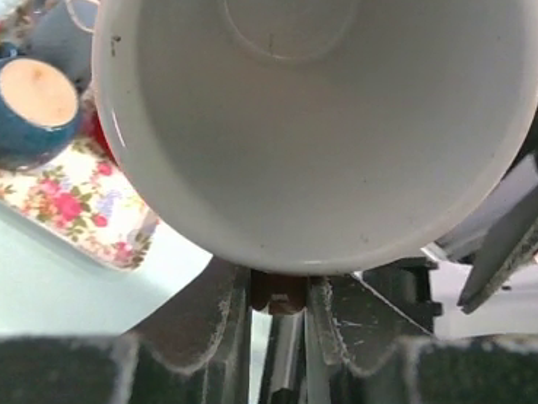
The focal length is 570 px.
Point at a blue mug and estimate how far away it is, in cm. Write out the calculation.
Location: (19, 115)
Endpoints: (20, 57), (20, 169)
Apparent span = 169 - 57 = 112 px
Physical span ~ 8.8 cm
Depth = focal length * physical span / apparent span = 570 * 8.8 / 112 = 44.8 cm
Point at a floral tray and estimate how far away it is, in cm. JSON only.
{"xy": [78, 196], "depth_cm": 49.2}
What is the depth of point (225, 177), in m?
0.12
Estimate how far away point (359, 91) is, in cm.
13.9
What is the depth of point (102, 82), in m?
0.09
